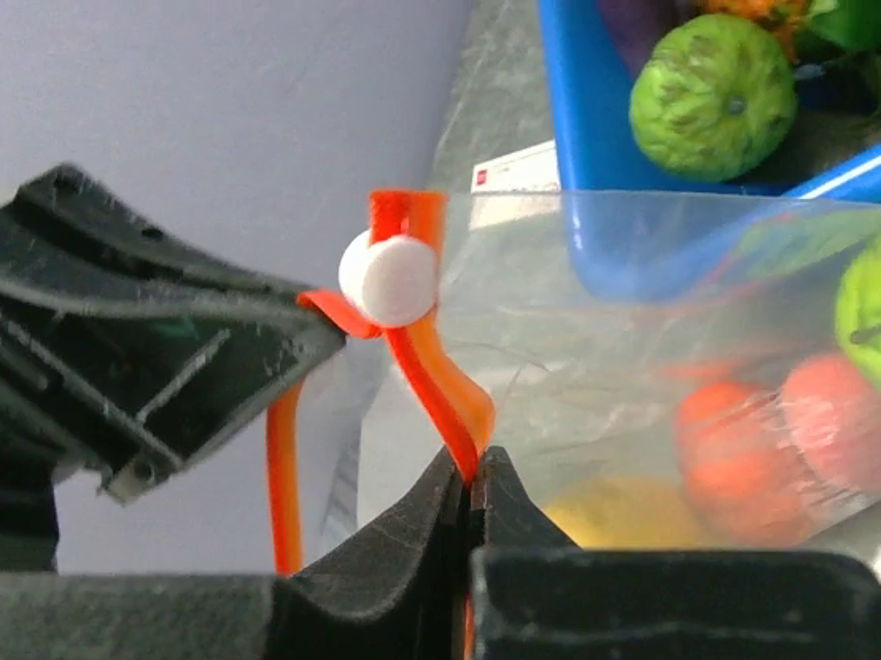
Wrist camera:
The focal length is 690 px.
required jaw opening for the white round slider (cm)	1.6
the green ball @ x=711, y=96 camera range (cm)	29.8
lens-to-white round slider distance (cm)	11.1
